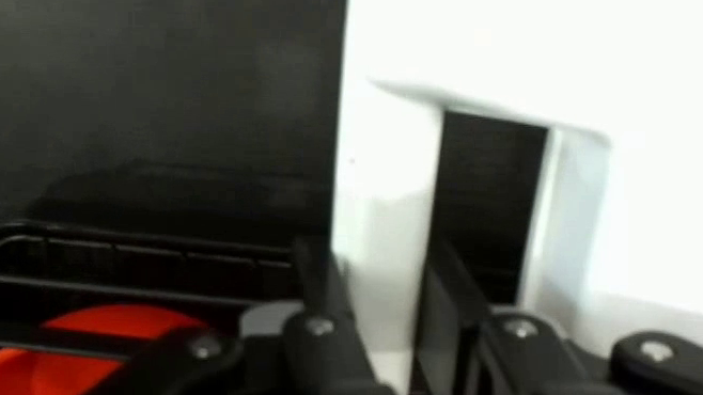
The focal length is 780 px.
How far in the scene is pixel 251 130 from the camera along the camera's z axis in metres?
0.321

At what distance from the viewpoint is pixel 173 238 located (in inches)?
11.03

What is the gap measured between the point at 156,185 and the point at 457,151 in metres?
0.127

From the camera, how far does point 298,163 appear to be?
12.92 inches

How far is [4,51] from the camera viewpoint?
0.302m

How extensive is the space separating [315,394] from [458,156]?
0.235m

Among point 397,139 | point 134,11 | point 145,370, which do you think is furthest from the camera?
point 134,11

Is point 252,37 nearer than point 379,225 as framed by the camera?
No

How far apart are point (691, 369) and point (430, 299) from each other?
0.051m

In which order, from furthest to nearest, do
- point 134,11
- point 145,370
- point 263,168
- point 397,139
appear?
point 263,168 → point 134,11 → point 397,139 → point 145,370

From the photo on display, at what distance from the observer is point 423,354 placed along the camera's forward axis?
0.167 meters

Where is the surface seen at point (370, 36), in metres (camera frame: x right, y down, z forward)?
(0.003, -0.028, 0.137)

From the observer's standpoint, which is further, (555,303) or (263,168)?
(263,168)

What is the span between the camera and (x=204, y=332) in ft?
0.386

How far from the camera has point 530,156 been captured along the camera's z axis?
328mm

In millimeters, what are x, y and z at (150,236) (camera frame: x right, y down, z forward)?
(-74, 14, 280)

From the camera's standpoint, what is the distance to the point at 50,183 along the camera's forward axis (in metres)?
0.330

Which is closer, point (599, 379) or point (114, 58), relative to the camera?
point (599, 379)

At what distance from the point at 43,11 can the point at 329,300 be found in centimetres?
21.6

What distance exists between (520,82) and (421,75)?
0.017 meters

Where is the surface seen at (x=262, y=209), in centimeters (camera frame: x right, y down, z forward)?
(-3.9, 0.5, 33.8)

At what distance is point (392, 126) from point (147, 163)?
0.204m

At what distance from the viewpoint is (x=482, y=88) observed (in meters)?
0.141
